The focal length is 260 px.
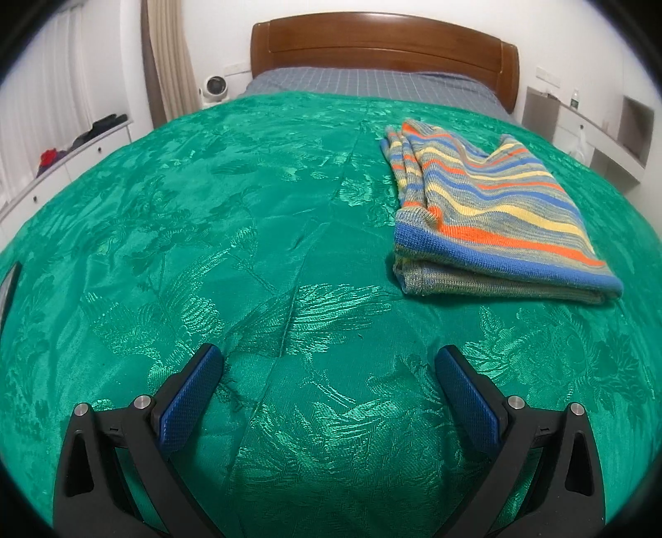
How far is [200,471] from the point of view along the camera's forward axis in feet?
0.201

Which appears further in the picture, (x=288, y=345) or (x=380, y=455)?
(x=288, y=345)

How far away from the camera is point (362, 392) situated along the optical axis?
85mm

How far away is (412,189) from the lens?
0.155m

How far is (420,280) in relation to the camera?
0.365 ft

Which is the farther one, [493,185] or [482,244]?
[493,185]

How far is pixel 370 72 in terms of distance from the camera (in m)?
1.086

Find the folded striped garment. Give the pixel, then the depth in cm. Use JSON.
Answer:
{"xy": [488, 207], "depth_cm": 13.1}

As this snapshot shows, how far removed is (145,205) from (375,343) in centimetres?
22.5

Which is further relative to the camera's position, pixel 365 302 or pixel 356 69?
pixel 356 69

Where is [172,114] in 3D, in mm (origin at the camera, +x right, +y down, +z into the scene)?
(-1250, -1281, 1456)

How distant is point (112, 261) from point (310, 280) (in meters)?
0.142

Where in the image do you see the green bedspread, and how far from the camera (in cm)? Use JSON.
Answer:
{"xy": [248, 232], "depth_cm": 14.6}

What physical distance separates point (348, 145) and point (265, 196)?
138 millimetres

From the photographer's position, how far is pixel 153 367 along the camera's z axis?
0.279ft

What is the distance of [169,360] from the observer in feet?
0.291

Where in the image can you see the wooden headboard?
(385, 42)

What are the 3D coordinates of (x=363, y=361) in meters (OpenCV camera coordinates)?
(0.013, 0.033, 0.093)

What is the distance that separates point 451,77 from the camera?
1.026m

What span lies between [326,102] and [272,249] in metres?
0.614
